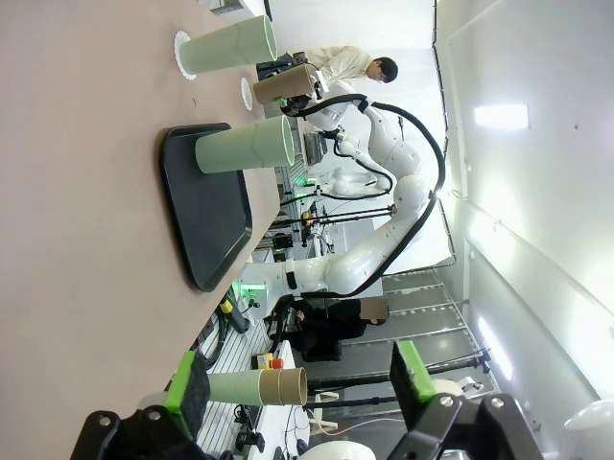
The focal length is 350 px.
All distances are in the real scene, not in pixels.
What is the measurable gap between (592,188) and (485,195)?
5.360 feet

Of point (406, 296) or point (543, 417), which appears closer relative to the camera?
point (543, 417)

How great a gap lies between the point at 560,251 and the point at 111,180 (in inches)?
114.74

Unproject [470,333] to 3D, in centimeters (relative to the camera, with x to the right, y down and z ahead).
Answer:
(199.2, 120.6, 373.3)

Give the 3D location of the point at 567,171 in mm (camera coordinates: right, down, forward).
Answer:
(1934, -460, 2011)

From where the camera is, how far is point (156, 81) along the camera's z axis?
1.476ft

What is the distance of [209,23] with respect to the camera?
66.9 centimetres

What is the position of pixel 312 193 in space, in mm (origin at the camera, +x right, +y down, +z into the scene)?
(55, -286, 2448)

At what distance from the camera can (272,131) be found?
52.7cm

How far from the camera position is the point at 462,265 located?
13.877 ft

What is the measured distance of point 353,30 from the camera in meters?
2.778

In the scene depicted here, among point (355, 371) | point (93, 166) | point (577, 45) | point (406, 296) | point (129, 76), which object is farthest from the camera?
point (406, 296)

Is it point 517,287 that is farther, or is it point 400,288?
point 400,288

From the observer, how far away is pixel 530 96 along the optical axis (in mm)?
2253

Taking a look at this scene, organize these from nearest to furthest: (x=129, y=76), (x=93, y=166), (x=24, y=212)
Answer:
(x=24, y=212), (x=93, y=166), (x=129, y=76)

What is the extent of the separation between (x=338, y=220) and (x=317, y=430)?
5.594 ft

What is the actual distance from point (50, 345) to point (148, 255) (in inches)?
7.44

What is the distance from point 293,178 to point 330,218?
0.408m

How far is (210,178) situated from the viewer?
618 millimetres

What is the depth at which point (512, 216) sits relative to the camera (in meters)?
2.906

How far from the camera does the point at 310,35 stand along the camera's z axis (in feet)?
9.252

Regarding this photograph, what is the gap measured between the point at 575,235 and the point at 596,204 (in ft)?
1.142
